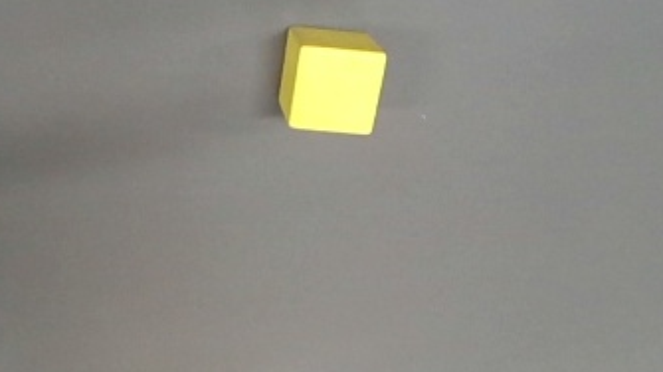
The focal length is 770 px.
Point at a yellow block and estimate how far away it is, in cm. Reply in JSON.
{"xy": [333, 68], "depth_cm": 43.6}
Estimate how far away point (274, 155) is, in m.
0.51
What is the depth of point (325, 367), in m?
0.58
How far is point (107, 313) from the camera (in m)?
0.55
